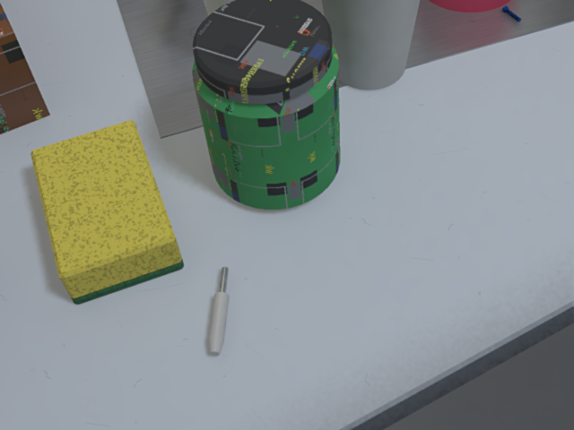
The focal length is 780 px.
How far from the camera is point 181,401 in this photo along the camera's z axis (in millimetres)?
389

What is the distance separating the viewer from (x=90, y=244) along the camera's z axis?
0.41 m

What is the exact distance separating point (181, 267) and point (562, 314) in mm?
207

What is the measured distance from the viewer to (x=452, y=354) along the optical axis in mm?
395

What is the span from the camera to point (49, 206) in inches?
17.01

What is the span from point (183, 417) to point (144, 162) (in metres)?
0.15

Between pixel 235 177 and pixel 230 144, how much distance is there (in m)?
0.03

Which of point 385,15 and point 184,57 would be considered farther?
point 184,57

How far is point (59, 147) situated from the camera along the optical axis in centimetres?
45.9

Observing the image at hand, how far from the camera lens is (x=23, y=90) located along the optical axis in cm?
49.5

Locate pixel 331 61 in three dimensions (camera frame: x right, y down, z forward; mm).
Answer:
(23, -81, 407)

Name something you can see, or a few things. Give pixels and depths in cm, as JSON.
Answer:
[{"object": "plug", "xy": [219, 316], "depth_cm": 40.8}, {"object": "sponge", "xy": [104, 212], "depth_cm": 42.7}, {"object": "jar", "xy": [269, 100], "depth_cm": 38.5}]

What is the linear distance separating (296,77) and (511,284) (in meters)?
0.16

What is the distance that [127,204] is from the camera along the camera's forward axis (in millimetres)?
429

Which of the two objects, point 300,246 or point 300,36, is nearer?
point 300,36

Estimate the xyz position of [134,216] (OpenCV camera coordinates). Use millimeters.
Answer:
(-83, 1, 424)

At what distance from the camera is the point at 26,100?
0.50 metres

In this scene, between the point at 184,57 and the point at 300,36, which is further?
the point at 184,57
